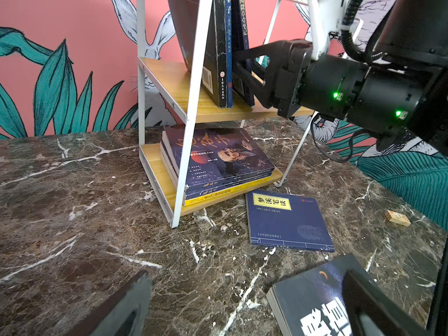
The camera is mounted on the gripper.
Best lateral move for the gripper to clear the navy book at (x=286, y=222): left.
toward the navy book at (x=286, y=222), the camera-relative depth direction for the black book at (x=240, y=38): farther
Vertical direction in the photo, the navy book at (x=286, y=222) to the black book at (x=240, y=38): up.
